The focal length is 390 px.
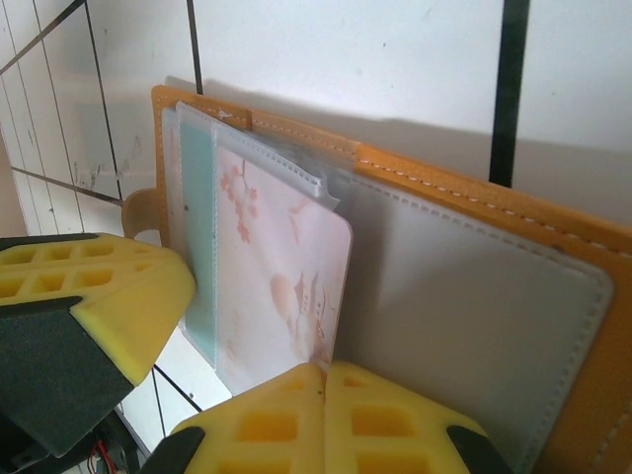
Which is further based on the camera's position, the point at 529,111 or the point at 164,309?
the point at 164,309

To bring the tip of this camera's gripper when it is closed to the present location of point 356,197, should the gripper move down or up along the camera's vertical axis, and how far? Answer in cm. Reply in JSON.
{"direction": "up", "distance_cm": 4.4}

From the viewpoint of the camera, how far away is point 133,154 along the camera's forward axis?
0.18m

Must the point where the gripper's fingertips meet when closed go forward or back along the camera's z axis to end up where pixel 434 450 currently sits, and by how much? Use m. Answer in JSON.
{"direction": "back", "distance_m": 0.037}

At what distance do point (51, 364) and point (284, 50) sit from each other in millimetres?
107

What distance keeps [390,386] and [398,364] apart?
0.01 m

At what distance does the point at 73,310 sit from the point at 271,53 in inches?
3.41

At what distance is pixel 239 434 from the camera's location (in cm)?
6.6

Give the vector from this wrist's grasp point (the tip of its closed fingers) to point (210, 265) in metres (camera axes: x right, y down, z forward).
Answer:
(-0.036, -0.027, 0.035)

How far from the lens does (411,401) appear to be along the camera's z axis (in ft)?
0.23

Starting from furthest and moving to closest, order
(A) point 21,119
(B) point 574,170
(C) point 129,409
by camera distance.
(A) point 21,119 → (C) point 129,409 → (B) point 574,170

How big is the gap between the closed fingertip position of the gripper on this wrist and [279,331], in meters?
0.02

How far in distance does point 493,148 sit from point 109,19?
0.588ft

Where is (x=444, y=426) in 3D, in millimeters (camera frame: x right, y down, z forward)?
(21, 30, 62)

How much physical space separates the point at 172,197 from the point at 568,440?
5.19 inches

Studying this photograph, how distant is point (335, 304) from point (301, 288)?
12 millimetres

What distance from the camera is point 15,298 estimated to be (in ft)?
0.35

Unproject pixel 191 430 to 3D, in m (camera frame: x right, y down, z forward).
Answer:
(-0.020, 0.031, 0.063)

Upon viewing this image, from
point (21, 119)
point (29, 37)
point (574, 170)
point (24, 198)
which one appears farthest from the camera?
point (24, 198)

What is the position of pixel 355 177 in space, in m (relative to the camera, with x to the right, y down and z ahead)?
(0.009, -0.014, 0.083)

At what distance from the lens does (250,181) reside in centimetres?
9.8

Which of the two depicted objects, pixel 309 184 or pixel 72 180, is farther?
pixel 72 180

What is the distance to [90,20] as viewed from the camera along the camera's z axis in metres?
0.18

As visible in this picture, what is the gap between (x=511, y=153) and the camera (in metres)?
0.06

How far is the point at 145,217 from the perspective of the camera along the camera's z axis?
0.537ft

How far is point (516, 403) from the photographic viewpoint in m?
0.07

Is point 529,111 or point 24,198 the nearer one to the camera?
point 529,111
